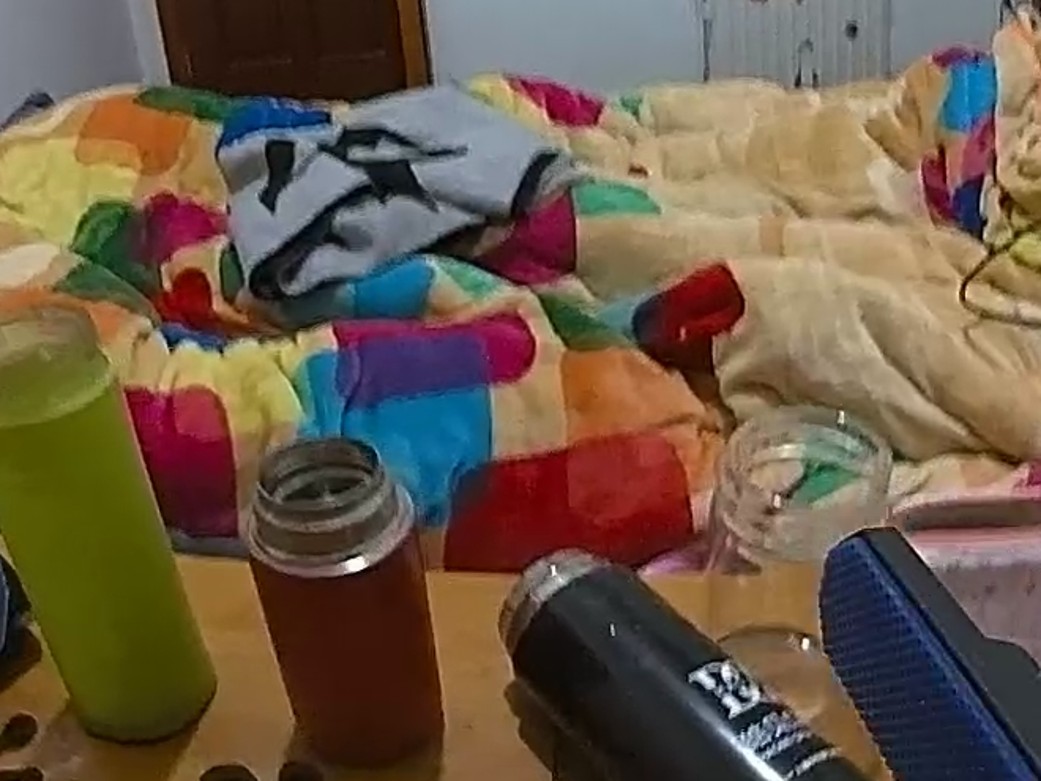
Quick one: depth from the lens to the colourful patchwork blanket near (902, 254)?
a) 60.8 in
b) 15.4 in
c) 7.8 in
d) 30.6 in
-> d
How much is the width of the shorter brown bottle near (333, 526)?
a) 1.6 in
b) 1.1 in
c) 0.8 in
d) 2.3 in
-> d
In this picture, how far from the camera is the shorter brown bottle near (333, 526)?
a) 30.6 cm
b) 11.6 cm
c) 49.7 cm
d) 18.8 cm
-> a
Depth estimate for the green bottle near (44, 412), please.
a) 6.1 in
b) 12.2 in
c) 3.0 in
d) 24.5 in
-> b
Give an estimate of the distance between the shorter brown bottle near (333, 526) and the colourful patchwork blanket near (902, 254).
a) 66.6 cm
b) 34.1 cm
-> a
